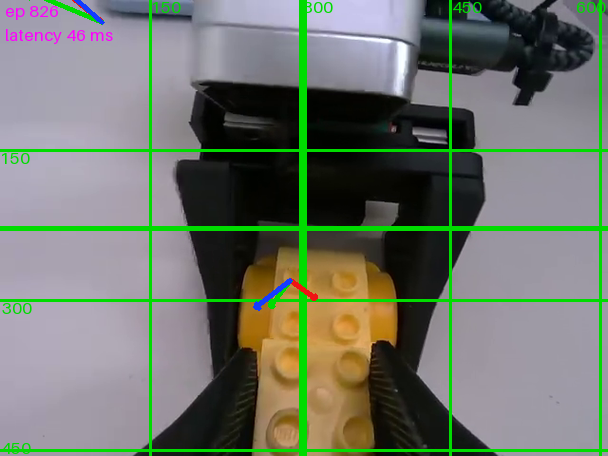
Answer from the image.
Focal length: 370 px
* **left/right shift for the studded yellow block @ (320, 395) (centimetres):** right by 0.2
